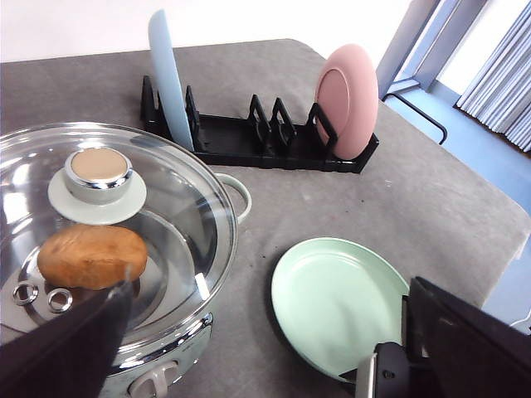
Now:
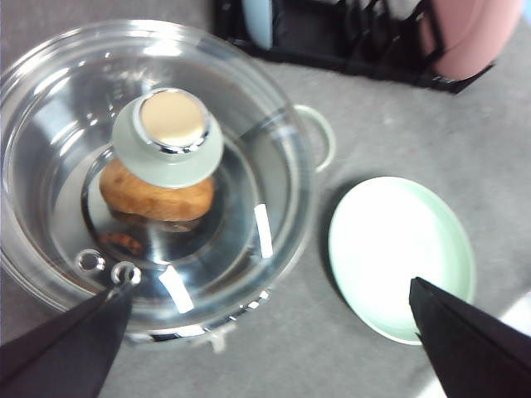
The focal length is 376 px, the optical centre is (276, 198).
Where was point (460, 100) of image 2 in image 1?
[364, 177]
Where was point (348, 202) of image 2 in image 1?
[285, 263]
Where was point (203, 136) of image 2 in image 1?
[125, 177]
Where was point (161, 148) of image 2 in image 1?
[89, 185]
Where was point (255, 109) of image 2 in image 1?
[179, 181]
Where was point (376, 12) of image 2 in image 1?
[280, 121]
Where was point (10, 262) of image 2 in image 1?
out of view
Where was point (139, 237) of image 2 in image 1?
hidden
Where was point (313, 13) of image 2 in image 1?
[228, 128]
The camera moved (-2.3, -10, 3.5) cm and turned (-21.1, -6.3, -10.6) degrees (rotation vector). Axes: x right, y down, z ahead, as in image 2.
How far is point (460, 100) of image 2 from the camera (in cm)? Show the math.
Same point in image 1: (364, 177)
Lens distortion: small
With the camera's turn undone = (364, 177) rotated by (21.1, 6.3, 10.6) degrees = (436, 49)
Shift in y = 49 - 100 = -51 px
Pixels from centre = 49 - 198 = -149 px
Depth = (focal length * move down - pixels from centre * move ahead) / shift = (376 * (-10) - (-149) * 3.5) / (-51) = (-3760 - (-521.5)) / (-51) = -3238.5 / (-51) = 63.5 cm
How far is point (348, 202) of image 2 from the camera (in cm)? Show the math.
Same point in image 1: (285, 263)
Lens distortion: small
With the camera's turn undone = (285, 263) rotated by (21.1, 6.3, 10.6) degrees = (328, 128)
Shift in y = 128 - 202 = -74 px
Pixels from centre = 128 - 198 = -70 px
Depth = (focal length * move down - pixels from centre * move ahead) / shift = (376 * (-10) - (-70) * 3.5) / (-74) = (-3760 - (-245)) / (-74) = -3515 / (-74) = 47.5 cm
